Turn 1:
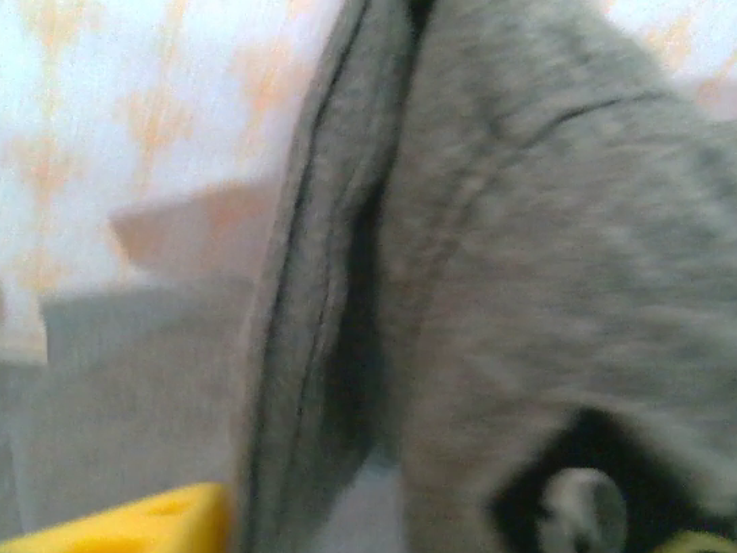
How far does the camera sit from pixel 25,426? 458 millimeters
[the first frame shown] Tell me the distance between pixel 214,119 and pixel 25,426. 326 millimeters
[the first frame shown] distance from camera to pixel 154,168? 422 millimeters
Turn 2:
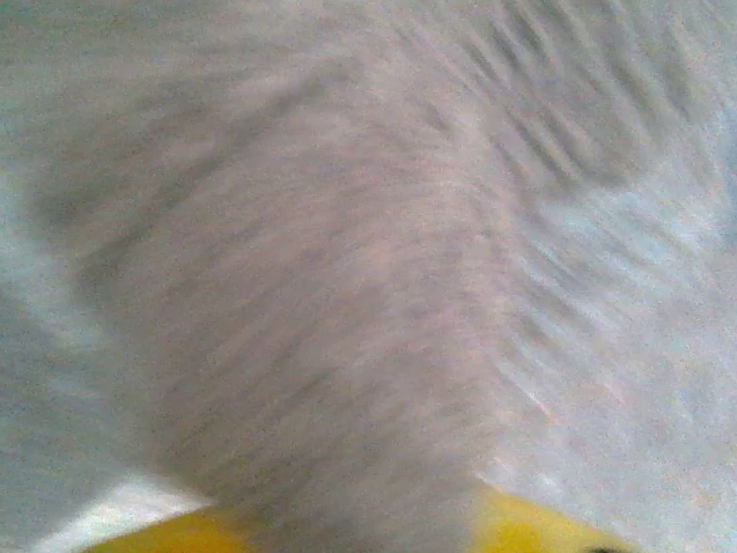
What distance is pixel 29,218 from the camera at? 84 millimeters
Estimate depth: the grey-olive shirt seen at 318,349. 84 millimeters
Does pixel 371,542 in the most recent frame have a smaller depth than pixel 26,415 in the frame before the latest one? yes
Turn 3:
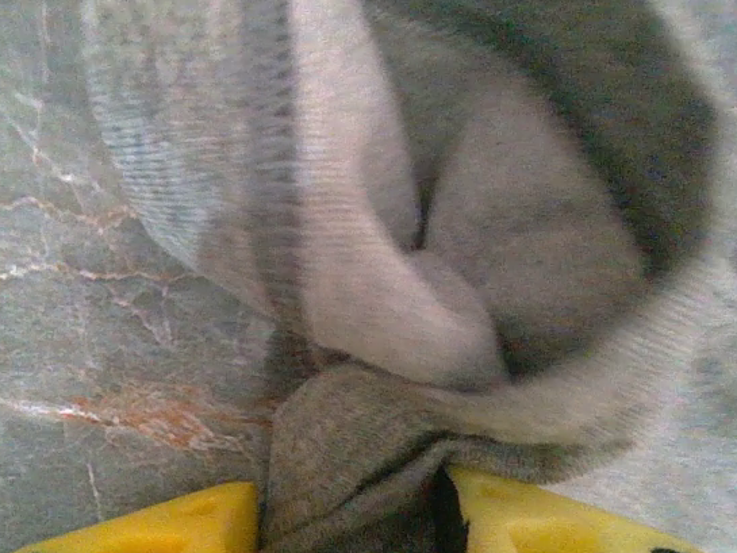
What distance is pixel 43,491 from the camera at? 83 millimeters
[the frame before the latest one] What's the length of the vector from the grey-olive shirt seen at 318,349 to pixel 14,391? 55 millimeters
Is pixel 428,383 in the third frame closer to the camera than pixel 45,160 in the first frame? yes
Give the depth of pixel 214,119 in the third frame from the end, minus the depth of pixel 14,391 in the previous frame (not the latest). 317 millimeters
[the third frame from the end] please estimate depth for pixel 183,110 394 millimeters
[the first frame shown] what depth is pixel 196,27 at 355 millimeters
